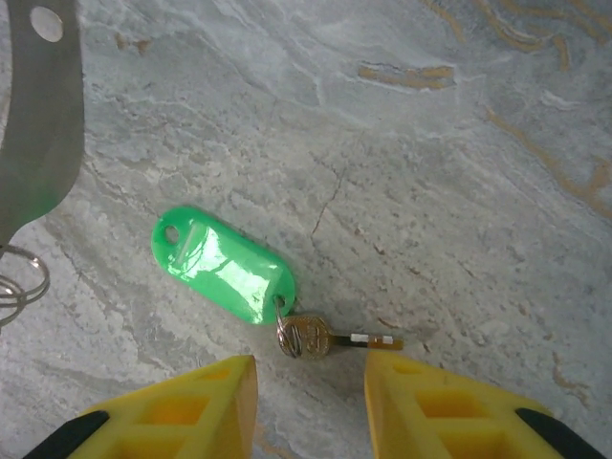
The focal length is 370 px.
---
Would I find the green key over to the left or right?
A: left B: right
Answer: A
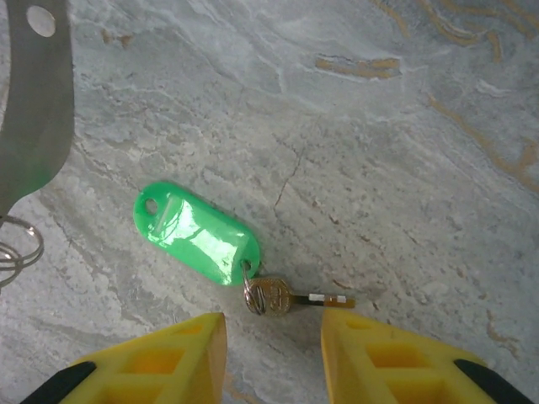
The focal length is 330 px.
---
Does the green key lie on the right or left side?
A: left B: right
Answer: A
